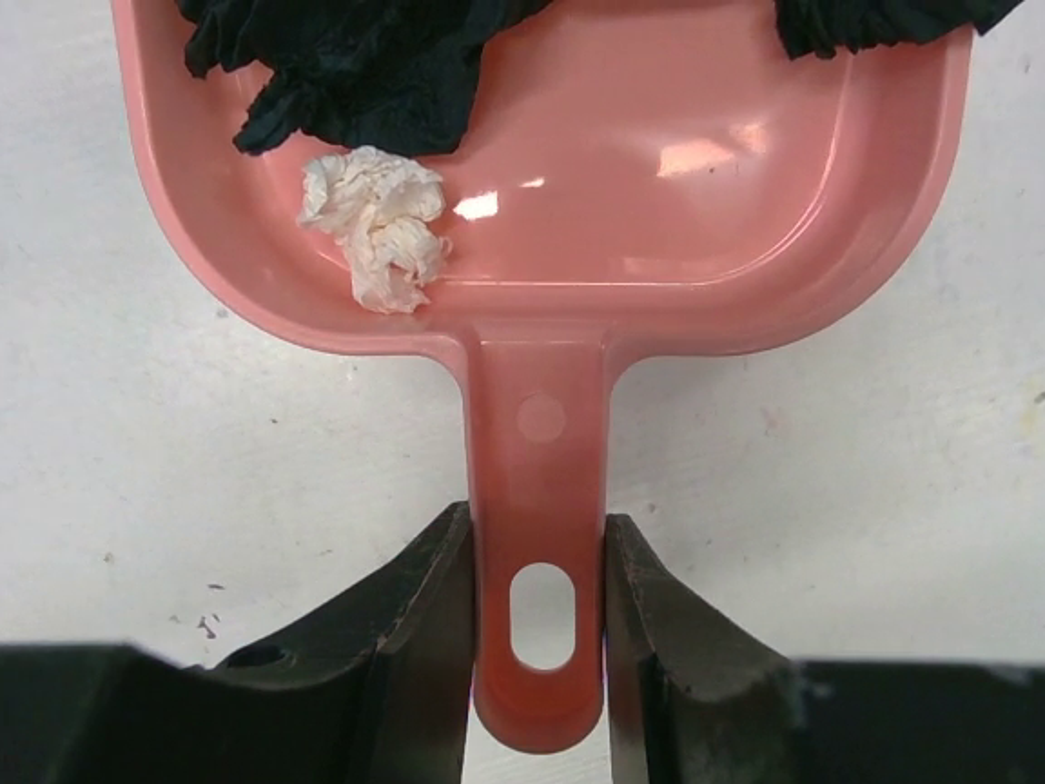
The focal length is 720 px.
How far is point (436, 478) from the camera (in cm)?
25.4
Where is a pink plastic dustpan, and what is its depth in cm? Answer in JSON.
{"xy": [668, 189], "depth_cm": 14.1}
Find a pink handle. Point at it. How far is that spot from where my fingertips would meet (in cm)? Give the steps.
Where the fingertips would meet: at (541, 526), depth ≈ 14.9 cm
Pink handle: at (536, 394), depth ≈ 13.1 cm
Forward = object depth − fingertip depth = 13.1 − 14.9 = -1.8 cm
Right of the fingertips ≈ 0.0 cm
Down from the fingertips ≈ -2.6 cm
Straight-line distance = √(forward² + right² + down²) = √((-1.8)² + 0.0² + (-2.6)²) = 3.2 cm
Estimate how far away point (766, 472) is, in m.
0.258
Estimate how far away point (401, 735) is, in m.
0.075
